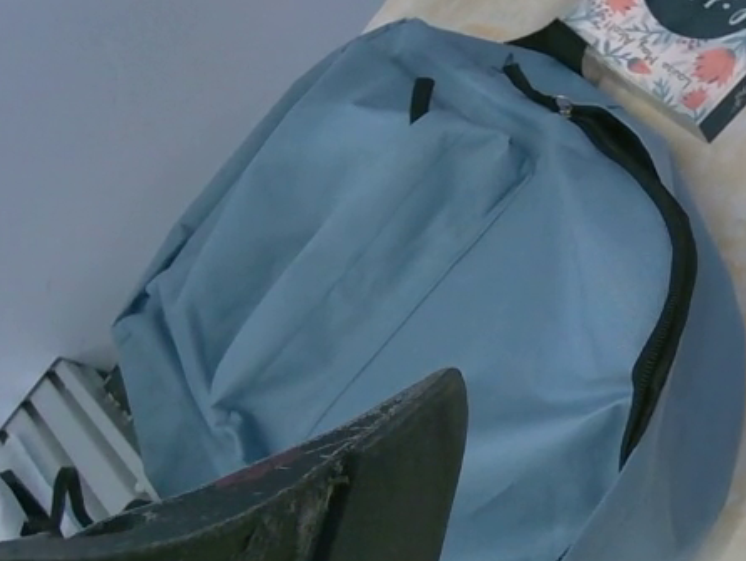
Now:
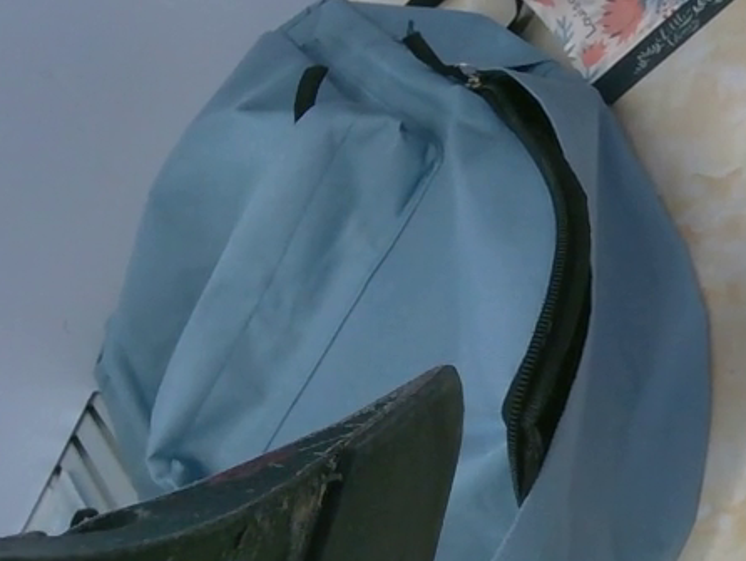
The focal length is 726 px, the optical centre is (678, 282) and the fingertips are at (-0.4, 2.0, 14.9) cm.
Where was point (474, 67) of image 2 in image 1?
[568, 101]
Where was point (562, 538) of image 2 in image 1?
[650, 492]
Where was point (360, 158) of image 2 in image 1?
[463, 161]
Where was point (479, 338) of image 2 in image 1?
[593, 318]
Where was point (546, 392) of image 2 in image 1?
[663, 368]
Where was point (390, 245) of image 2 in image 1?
[475, 240]
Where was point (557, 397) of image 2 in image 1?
[665, 375]
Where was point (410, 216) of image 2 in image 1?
[497, 218]
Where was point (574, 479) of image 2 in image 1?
[658, 448]
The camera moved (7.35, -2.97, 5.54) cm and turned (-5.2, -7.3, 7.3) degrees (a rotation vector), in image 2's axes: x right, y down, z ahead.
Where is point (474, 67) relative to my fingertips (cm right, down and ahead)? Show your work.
Match in image 1: (568, 101)
Lens distortion: small
With the camera's turn undone = (568, 101) rotated by (5.2, 7.3, -7.3) degrees = (633, 42)
Shift in x = 633 - 474 = 159 px
Pixels from centre = 633 - 678 = -45 px
Depth = (focal length * move right - pixels from centre * move ahead) / shift = (726 * 7.35 - (-45) * 5.54) / 159 = (5336.1 - (-249.3)) / 159 = 5585.4 / 159 = 35.1 cm
Right of the camera = (x - centre x) * depth / focal length = (474 - 678) * 35.1 / 726 = -9.9 cm
Down from the camera = (y - centre y) * depth / focal length = (67 - 282) * 35.1 / 726 = -10.4 cm
From the fingertips = (right, down, depth) - fingertips = (-9.9, -10.4, 35.1) - (-0.4, 2.0, 14.9) = (-9.5, -12.4, 20.2) cm
Is that point where the fingertips would close? no
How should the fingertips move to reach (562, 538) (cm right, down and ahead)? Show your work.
Match in image 1: (650, 492)
Lens distortion: small
With the camera's turn undone = (650, 492) rotated by (5.2, 7.3, -7.3) degrees = (764, 419)
Shift in x = 764 - 562 = 202 px
Pixels from centre = 764 - 678 = 86 px
Depth = (focal length * move right - pixels from centre * move ahead) / shift = (726 * 7.35 - 86 * 5.54) / 202 = (5336.1 - 476.44) / 202 = 4859.66 / 202 = 24.1 cm
Right of the camera = (x - centre x) * depth / focal length = (562 - 678) * 24.1 / 726 = -3.9 cm
Down from the camera = (y - centre y) * depth / focal length = (538 - 282) * 24.1 / 726 = 8.5 cm
From the fingertips = (right, down, depth) - fingertips = (-3.9, 8.5, 24.1) - (-0.4, 2.0, 14.9) = (-3.5, 6.5, 9.2) cm
Is that point where the fingertips would close? no
